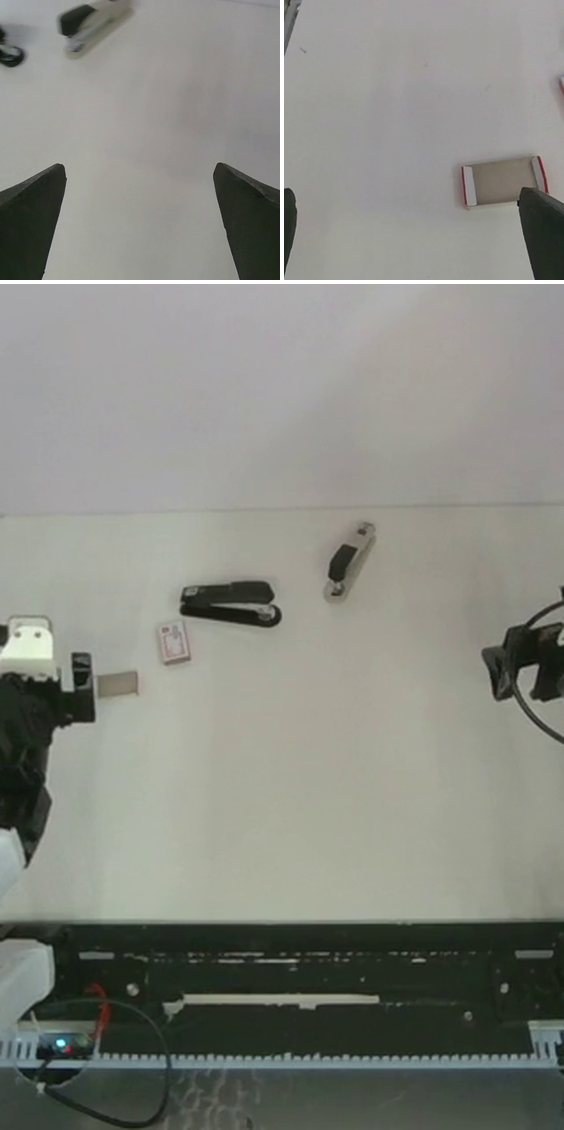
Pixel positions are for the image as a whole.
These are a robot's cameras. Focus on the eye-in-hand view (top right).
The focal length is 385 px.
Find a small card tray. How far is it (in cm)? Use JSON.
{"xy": [504, 181], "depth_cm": 32.7}
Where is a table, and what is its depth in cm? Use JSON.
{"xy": [388, 44], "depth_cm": 43.9}
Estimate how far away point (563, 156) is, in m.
0.332
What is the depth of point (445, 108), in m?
0.380
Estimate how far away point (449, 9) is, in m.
0.447
